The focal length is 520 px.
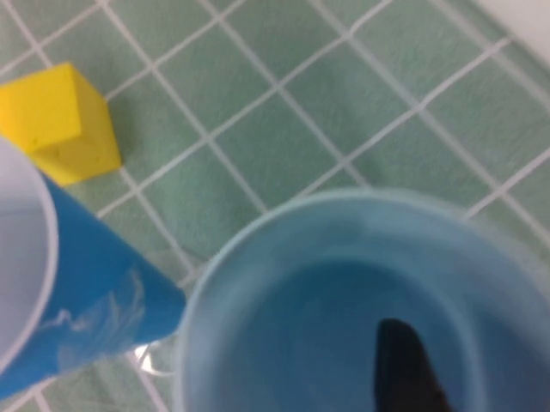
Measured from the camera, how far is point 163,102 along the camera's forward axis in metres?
0.295

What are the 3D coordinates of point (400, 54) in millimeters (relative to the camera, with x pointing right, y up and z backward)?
(71, 87, -283)

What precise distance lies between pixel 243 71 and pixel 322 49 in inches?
1.80

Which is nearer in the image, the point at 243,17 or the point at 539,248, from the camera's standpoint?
the point at 539,248

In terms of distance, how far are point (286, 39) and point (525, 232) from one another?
0.531 feet

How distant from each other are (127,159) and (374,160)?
13.4cm

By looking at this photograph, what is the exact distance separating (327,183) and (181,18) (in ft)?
0.446

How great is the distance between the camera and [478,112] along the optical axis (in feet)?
0.882

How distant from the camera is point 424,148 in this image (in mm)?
267

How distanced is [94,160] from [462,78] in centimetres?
19.8

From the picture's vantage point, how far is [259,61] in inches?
11.59

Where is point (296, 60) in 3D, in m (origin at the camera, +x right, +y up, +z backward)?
(0.015, 0.086, -0.291)

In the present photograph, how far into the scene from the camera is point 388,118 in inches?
10.81

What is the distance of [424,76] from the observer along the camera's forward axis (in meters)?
0.278

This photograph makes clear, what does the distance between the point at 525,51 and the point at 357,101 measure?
0.294 feet

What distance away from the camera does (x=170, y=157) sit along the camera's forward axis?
285 millimetres

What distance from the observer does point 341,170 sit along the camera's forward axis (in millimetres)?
270

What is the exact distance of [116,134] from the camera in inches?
11.55

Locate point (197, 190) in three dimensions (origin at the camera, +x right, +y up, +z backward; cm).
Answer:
(-3.8, 1.2, -27.8)
